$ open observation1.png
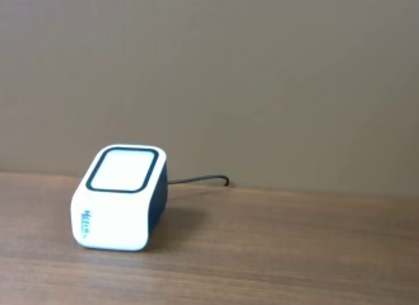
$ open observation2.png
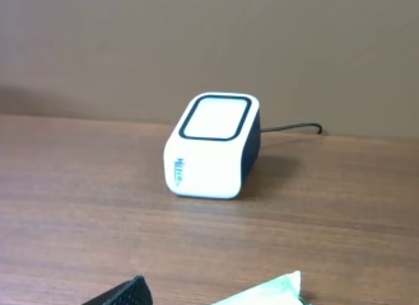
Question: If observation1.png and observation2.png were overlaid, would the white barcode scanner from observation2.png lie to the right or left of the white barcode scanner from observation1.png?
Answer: right

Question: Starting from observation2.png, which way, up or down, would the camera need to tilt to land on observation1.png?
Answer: up

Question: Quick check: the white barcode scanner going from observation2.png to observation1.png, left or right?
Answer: left

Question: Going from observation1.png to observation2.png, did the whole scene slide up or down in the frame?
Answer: up

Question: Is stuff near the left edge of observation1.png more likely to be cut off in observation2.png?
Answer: no

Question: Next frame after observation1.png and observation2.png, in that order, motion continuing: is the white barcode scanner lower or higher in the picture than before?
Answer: higher

